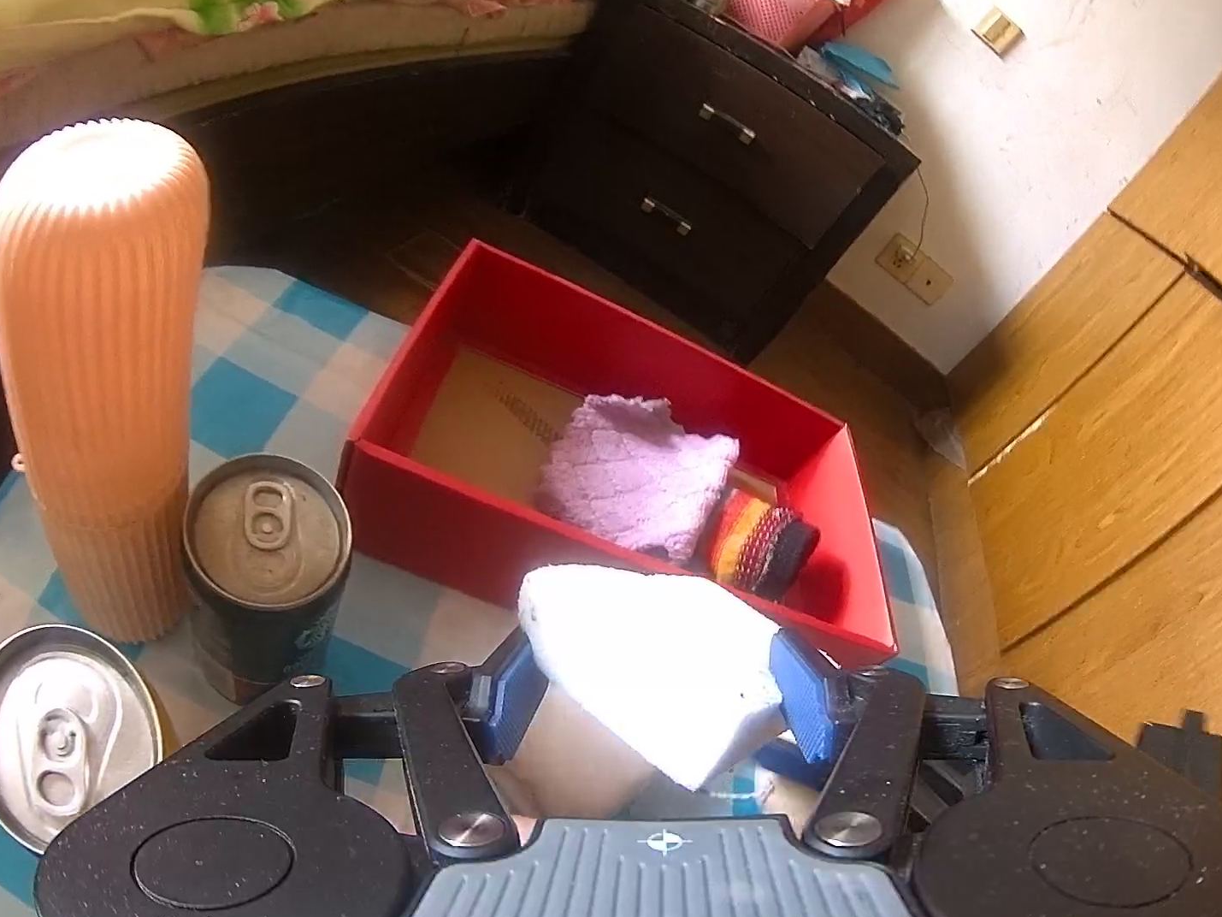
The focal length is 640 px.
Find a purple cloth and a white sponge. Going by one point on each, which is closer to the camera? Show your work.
Purple cloth: at (634, 471), depth: about 37.7 cm
White sponge: at (649, 660), depth: about 12.0 cm
Comparison: 12.0 < 37.7
Closer to the camera: white sponge
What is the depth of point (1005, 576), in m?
0.860
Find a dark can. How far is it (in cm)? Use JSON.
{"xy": [266, 573], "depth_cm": 15.2}
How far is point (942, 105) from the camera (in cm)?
103.9
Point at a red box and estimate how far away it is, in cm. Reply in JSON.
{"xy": [461, 506], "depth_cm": 24.1}
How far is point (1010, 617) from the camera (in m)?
0.801
